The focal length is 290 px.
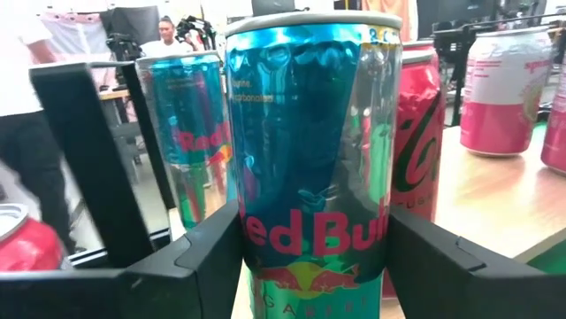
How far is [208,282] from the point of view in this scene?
65 millimetres

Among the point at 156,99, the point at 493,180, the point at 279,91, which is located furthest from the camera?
the point at 493,180

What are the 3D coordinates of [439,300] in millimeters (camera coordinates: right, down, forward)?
(37, 33, 67)

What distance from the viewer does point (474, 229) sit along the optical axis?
0.200 metres

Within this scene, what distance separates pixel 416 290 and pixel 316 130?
52mm

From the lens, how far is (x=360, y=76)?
0.065 metres

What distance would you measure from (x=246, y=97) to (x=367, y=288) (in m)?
0.064

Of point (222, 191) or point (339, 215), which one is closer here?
point (339, 215)

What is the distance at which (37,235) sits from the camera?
12.7cm

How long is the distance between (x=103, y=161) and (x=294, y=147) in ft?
0.143

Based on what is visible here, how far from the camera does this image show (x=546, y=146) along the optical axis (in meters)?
0.261

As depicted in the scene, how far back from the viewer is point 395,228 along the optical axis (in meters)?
0.087

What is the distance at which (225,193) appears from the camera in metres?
0.209

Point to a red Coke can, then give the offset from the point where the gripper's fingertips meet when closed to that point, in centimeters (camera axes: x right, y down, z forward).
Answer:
(416,133), offset (4.2, -3.0, 0.4)

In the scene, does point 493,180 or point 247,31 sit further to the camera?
point 493,180

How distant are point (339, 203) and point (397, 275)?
0.035 m

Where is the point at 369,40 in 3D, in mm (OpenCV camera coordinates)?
(19, -27, 64)

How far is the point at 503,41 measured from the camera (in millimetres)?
266

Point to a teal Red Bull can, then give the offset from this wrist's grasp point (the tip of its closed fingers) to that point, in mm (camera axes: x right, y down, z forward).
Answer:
(309,159), offset (-4, -20, -40)
